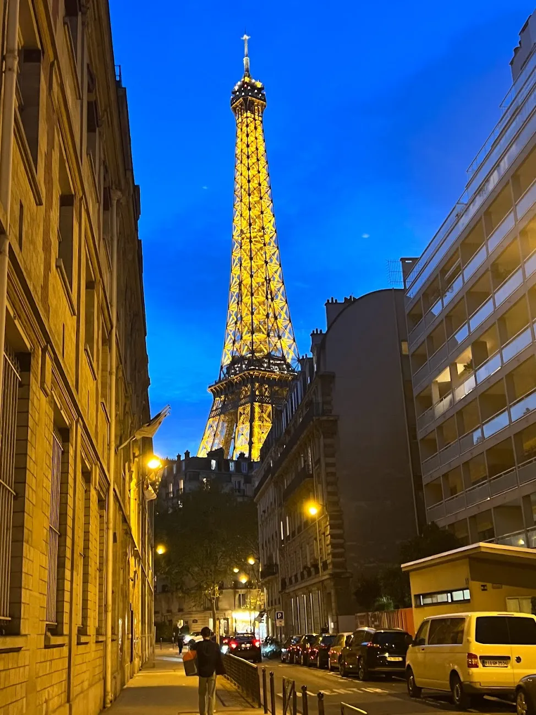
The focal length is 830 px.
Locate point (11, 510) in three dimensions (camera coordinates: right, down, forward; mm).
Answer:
(-2820, 1683, 9109)

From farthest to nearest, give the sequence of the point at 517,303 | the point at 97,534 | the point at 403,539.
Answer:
the point at 403,539, the point at 517,303, the point at 97,534

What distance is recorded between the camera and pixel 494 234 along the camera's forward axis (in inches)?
1448

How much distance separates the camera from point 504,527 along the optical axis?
36.6 metres

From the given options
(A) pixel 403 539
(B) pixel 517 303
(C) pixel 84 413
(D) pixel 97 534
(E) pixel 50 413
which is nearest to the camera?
(E) pixel 50 413

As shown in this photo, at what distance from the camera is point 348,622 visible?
4856 centimetres

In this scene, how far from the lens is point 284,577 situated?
68500 millimetres

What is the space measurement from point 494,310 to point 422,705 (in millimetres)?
21358

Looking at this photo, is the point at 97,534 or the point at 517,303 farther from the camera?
the point at 517,303

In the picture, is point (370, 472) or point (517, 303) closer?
point (517, 303)

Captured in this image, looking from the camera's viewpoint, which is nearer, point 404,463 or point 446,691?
point 446,691

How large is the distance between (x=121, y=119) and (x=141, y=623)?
95.9ft

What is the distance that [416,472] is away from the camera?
52688 millimetres

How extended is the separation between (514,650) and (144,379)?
102 ft

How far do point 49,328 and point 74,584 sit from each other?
5102 millimetres

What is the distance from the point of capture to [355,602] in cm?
4925

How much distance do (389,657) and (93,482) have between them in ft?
48.2

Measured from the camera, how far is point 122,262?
2770 cm

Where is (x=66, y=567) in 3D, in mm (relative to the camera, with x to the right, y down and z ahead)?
(-3137, 3257, 12898)

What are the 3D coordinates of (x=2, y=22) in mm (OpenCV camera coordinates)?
(-2799, -3524, 8742)

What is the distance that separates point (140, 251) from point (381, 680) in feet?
68.8

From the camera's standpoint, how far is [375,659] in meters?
27.2

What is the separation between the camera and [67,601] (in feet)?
42.7
